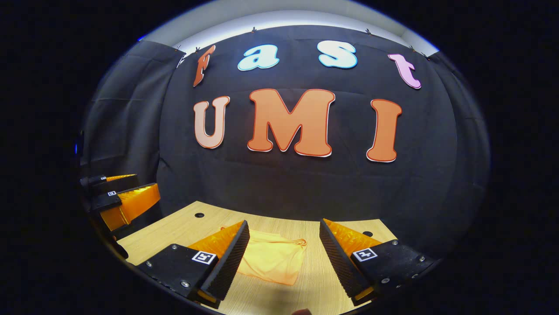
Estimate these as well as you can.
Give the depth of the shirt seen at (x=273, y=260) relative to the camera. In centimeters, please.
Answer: approx. 33.5 centimeters
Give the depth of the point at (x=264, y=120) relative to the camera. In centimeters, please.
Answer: approx. 54.2 centimeters
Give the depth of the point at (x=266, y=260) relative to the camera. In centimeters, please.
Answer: approx. 33.3 centimeters
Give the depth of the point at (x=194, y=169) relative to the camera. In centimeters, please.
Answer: approx. 72.2 centimeters
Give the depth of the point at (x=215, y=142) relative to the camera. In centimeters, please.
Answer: approx. 63.3 centimeters
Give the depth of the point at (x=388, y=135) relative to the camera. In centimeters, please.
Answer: approx. 45.0 centimeters
